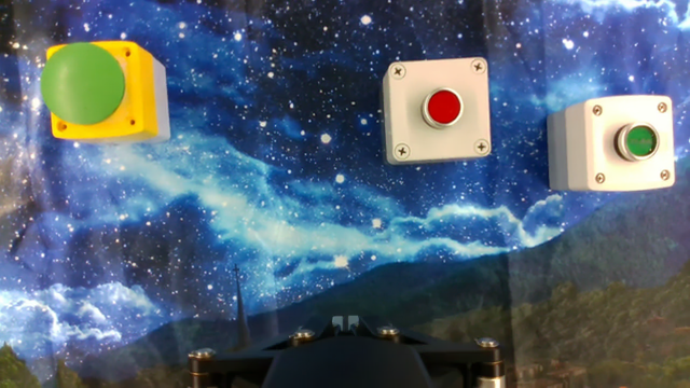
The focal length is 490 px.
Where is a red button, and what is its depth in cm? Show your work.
Pixel: (442, 104)
Opposite edges: (443, 89), (443, 126)
Size in the image = 126 − 89 = 37 px
Actual size ≈ 2.7 cm
Distance = focal length × actual size ÷ size in the image = 490 × 2.7 ÷ 37 = 35.8 cm
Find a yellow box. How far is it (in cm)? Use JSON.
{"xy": [137, 123], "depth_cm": 37.8}
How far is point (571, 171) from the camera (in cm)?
40.6
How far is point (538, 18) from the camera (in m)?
0.45
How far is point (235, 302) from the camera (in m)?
0.45
